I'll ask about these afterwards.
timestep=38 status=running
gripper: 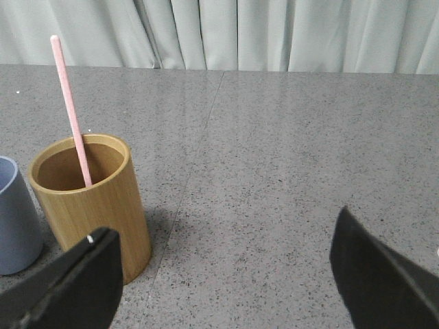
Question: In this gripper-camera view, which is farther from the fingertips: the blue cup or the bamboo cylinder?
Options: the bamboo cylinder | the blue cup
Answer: the blue cup

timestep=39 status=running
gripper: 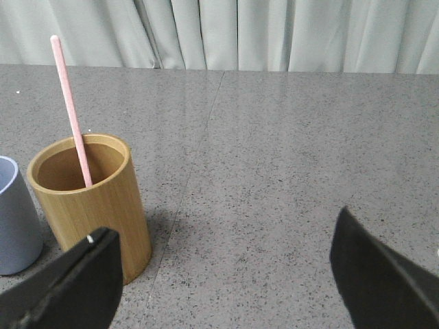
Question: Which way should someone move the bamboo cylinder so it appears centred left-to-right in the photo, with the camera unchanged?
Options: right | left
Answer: right

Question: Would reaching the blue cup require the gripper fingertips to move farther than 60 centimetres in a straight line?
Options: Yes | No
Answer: No

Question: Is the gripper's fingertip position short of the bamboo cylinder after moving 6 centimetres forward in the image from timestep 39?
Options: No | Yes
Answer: Yes

